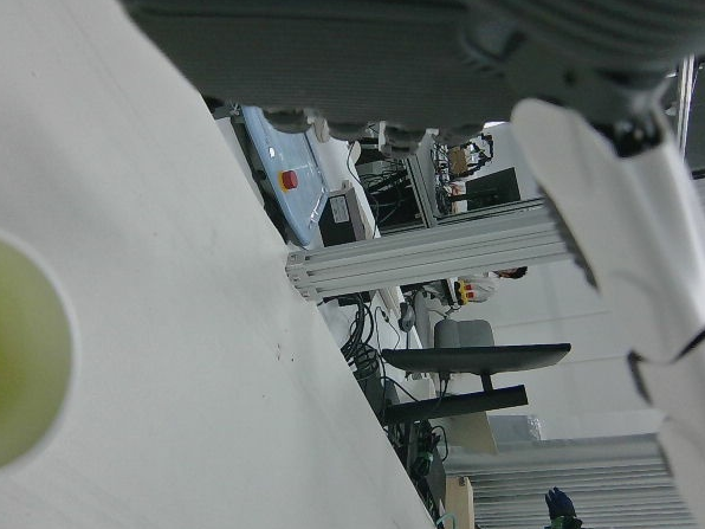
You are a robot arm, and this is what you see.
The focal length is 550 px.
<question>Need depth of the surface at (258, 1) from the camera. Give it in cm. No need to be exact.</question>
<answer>That's 8 cm.</answer>
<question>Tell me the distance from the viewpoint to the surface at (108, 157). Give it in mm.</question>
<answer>Depth: 420 mm.</answer>
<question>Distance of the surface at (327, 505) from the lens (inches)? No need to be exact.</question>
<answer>It's about 29 in away.</answer>
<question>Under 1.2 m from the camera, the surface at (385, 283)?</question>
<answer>Yes</answer>
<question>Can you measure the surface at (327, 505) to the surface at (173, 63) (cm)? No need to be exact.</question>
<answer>Approximately 72 cm.</answer>
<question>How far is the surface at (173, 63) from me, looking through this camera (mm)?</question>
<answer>The depth is 91 mm.</answer>
